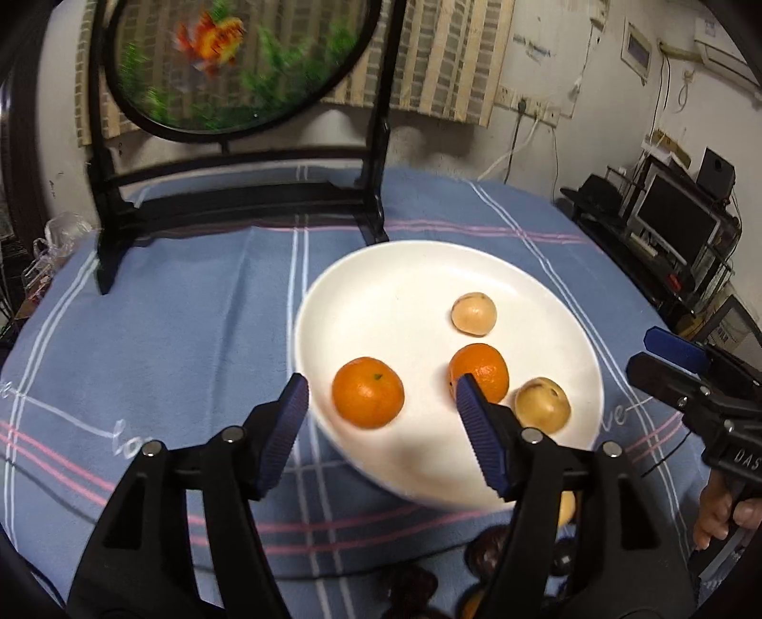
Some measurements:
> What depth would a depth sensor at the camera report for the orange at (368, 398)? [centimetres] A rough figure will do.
approximately 16 centimetres
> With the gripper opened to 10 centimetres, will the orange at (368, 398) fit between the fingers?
yes
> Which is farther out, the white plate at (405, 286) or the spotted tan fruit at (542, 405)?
the white plate
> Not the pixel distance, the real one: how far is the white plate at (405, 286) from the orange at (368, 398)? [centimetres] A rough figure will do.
approximately 14 centimetres
